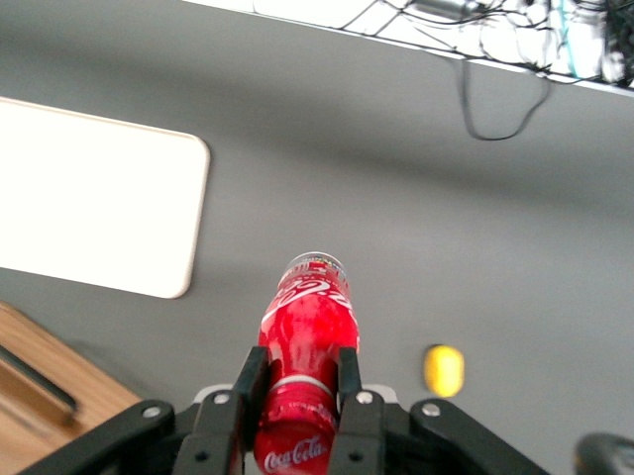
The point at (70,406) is 12.7 cm above the table.
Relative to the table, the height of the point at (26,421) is 15.8 cm.
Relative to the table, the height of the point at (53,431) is 14.9 cm.
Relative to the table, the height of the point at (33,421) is 15.3 cm.
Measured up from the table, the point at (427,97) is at 0.0 cm.
